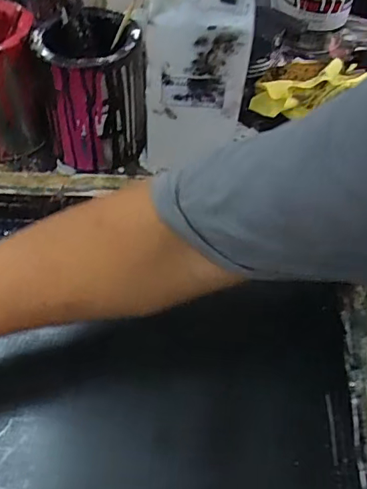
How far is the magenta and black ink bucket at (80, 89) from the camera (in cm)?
53.8
